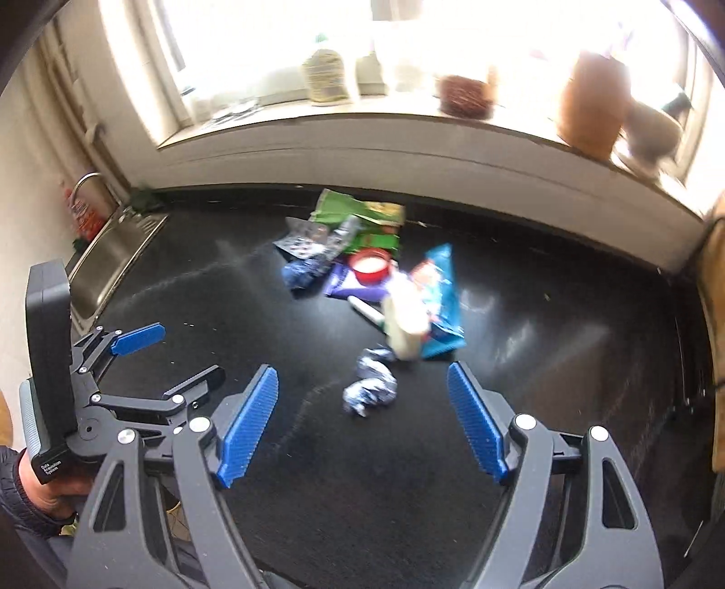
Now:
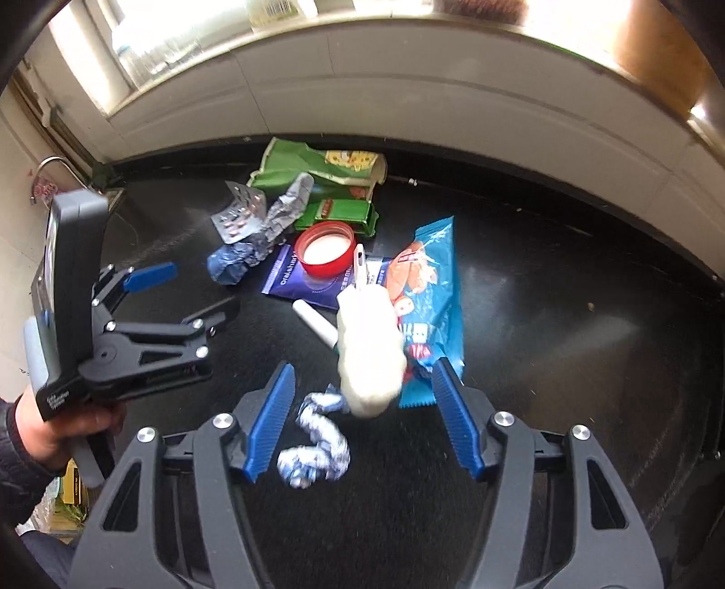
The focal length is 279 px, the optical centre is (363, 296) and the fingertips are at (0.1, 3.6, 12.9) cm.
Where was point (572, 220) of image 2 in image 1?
[532, 244]
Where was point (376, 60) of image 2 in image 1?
[403, 142]
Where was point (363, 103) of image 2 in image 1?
[391, 169]
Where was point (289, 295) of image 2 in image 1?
[345, 295]
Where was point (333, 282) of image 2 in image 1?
[376, 285]
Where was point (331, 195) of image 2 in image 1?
[368, 231]
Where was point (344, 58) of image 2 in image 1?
[382, 139]
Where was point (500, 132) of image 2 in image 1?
[481, 190]
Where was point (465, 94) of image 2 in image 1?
[459, 166]
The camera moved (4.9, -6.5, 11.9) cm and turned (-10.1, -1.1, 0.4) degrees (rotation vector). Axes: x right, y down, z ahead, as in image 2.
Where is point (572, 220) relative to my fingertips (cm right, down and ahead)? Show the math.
Match in image 1: (532, 244)
Lens distortion: too large to triangulate
Depth ≈ 22.5 cm
Right of the camera ≈ 22.1 cm
Down from the camera ≈ -8.0 cm
Offset = (right, down, depth) − fingertips = (22.1, -8.0, 22.5) − (0.1, 3.6, 12.9) = (22.0, -11.6, 9.6) cm
Would closing now pinch that exact spot? no
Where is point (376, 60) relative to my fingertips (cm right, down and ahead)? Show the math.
Match in image 1: (403, 142)
Lens distortion: too large to triangulate
Depth ≈ 18.2 cm
Right of the camera ≈ 1.2 cm
Down from the camera ≈ -21.0 cm
Offset = (right, down, depth) − fingertips = (1.2, -21.0, 18.2) − (0.1, 3.6, 12.9) = (1.1, -24.6, 5.3) cm
Would closing now pinch that exact spot? no
